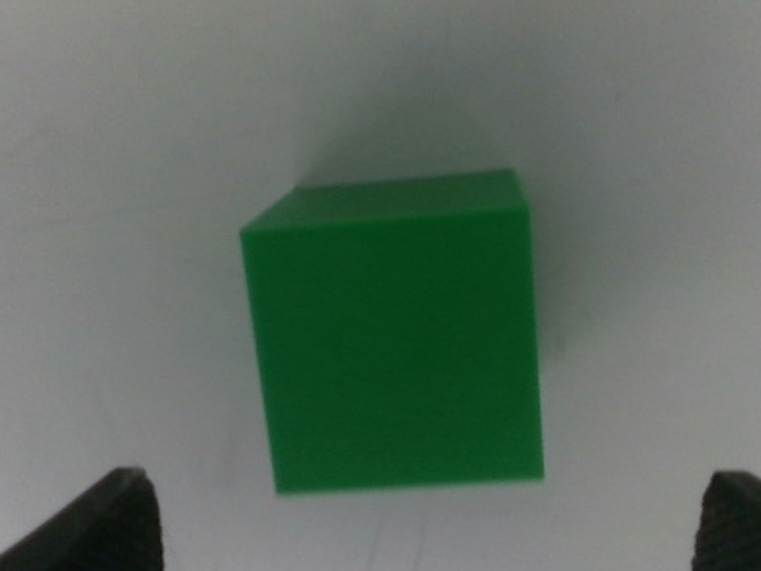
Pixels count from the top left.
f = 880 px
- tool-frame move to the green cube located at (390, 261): left 0.5 centimetres, up 2.7 centimetres and forward 3.4 centimetres
